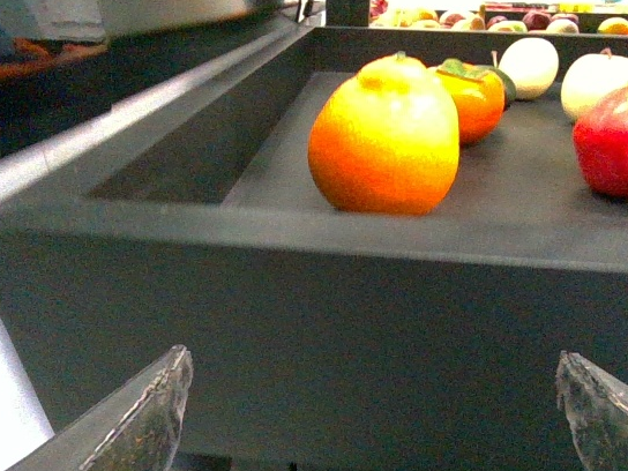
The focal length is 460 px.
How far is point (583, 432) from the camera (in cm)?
9.0
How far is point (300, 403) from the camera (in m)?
0.165
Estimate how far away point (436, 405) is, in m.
0.159
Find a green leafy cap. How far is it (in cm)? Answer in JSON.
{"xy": [461, 69], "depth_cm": 40.8}
